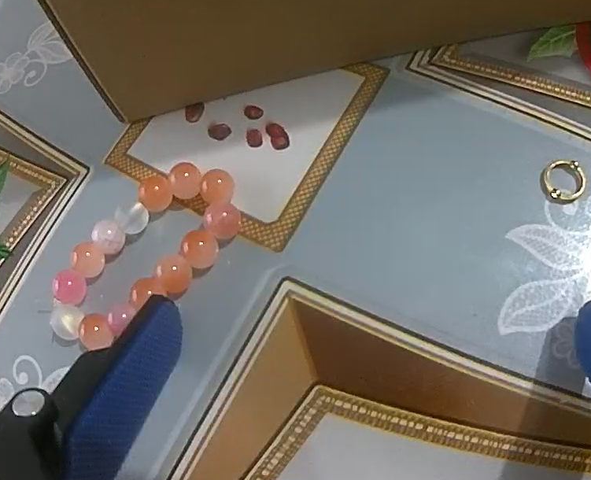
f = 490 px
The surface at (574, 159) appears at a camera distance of 0.120 meters.
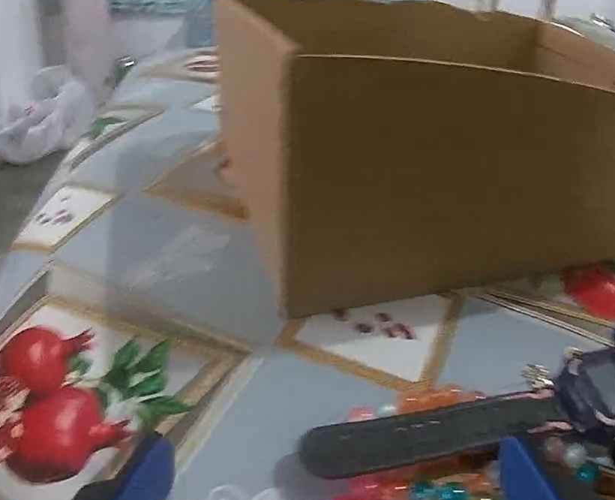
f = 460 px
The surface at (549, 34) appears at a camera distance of 0.356 meters.
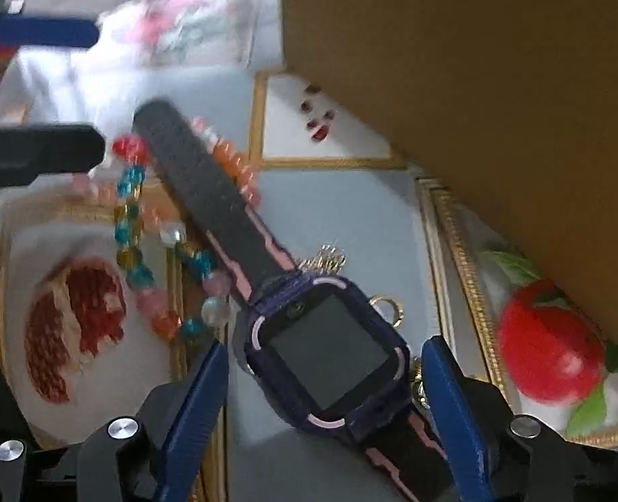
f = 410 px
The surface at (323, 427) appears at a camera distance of 0.109 meters.
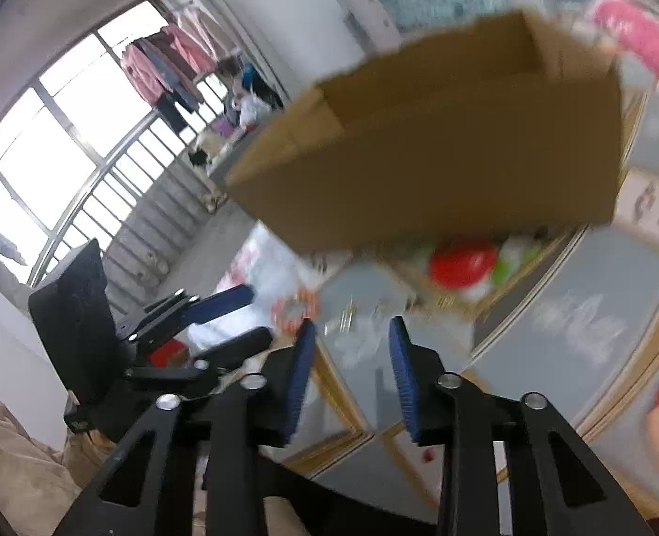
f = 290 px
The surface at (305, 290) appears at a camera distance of 0.254 meters.
